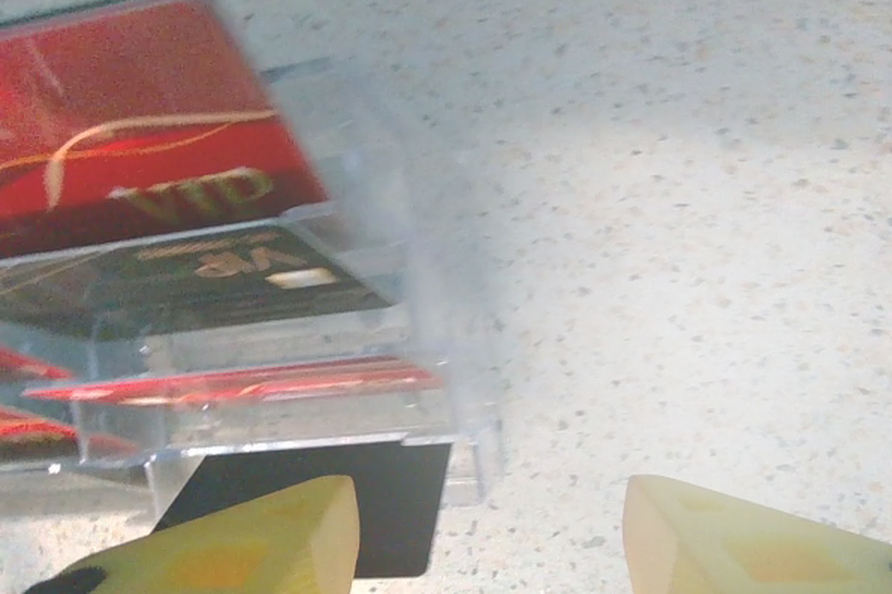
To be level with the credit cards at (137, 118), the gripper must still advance 0.024 meters.
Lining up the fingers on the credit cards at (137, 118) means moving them 0.055 meters left and 0.056 meters up.
